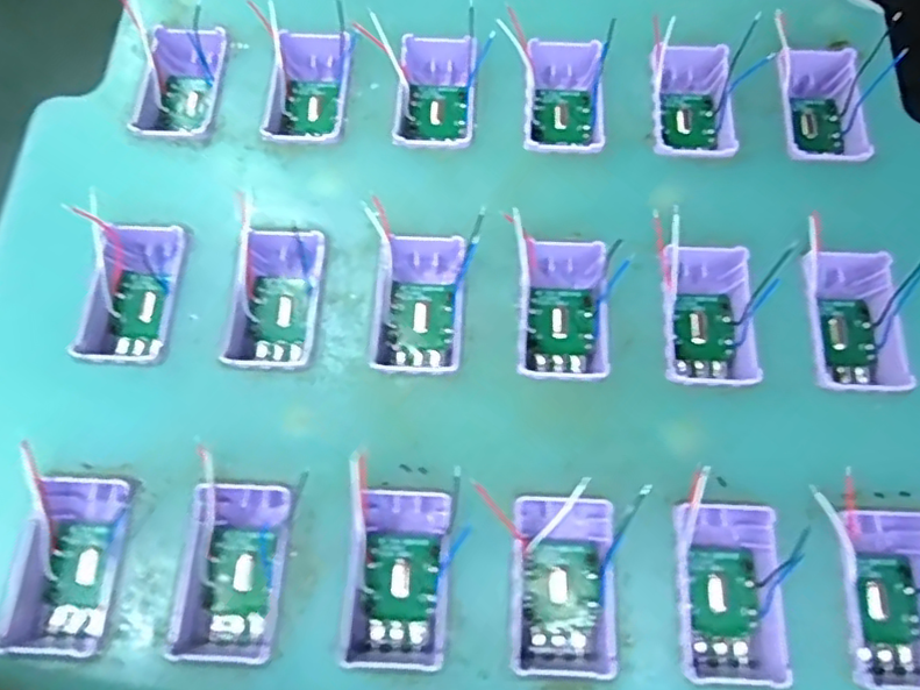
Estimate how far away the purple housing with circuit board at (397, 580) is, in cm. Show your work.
Opposite edges: (403, 489), (392, 667)
Physical size ≈ 3.5 cm
Apparent size = √((403 - 392)² + (667 - 489)²) = 178 px
Focal length ≈ 670 px
Distance from the camera = focal length × physical size / apparent size = 670 × 3.5 / 178 = 13.2 cm
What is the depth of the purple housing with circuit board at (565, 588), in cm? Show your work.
Opposite edges: (565, 498), (565, 676)
Physical size ≈ 3.5 cm
Apparent size = 676 - 498 = 178 px
Distance from the camera = focal length × physical size / apparent size = 670 × 3.5 / 178 = 13.2 cm
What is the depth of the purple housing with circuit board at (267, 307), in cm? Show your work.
Opposite edges: (286, 230), (266, 368)
Physical size ≈ 3.2 cm
Apparent size = √((286 - 266)² + (368 - 230)²) = 139 px
Distance from the camera = focal length × physical size / apparent size = 670 × 3.2 / 139 = 15.4 cm
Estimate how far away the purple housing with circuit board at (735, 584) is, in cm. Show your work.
Opposite edges: (724, 503), (736, 683)
Physical size ≈ 3.6 cm
Apparent size = √((736 - 724)² + (683 - 503)²) = 180 px
Distance from the camera = focal length × physical size / apparent size = 670 × 3.6 / 180 = 13.4 cm
